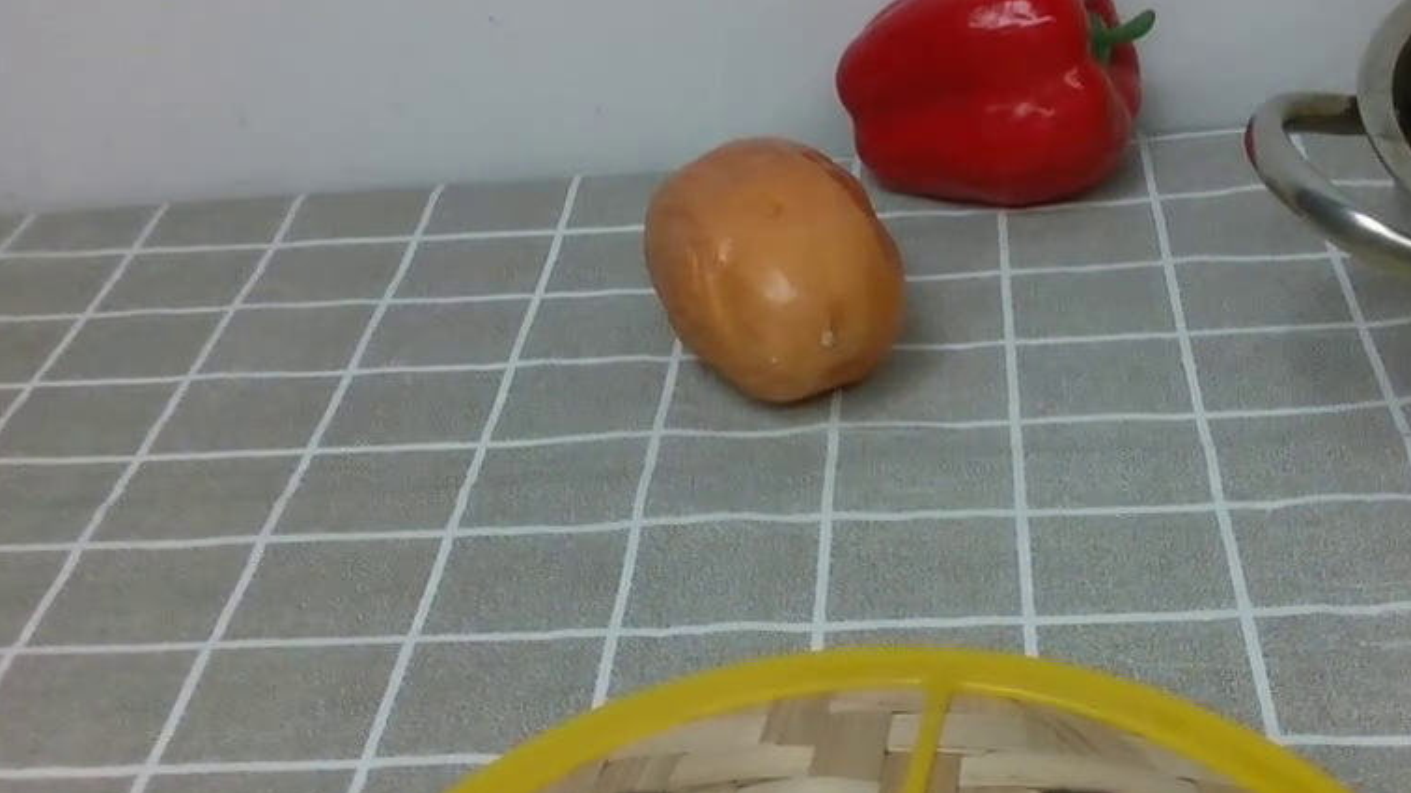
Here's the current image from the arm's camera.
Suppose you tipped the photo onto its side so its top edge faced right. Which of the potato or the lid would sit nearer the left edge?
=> the lid
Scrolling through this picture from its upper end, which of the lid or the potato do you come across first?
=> the potato
